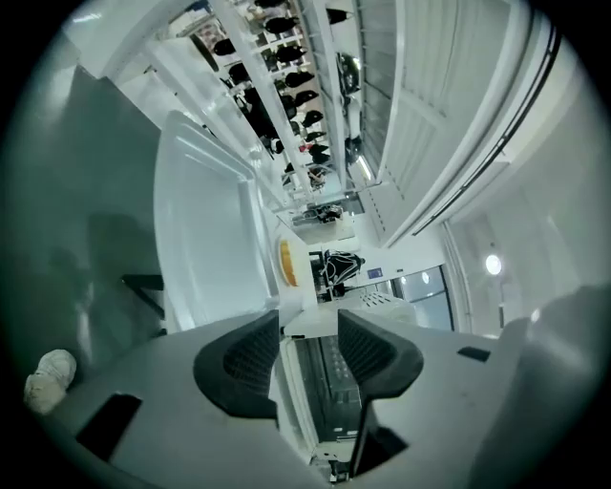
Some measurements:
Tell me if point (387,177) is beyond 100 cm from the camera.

yes

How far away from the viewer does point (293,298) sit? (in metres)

Approximately 0.390 m.

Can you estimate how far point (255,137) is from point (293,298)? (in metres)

Roughly 1.605 m in a straight line.

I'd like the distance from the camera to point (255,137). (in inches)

Its depth is about 49.1 in.

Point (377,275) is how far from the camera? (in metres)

It's about 4.047 m away.

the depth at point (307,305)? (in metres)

0.494 m from the camera.

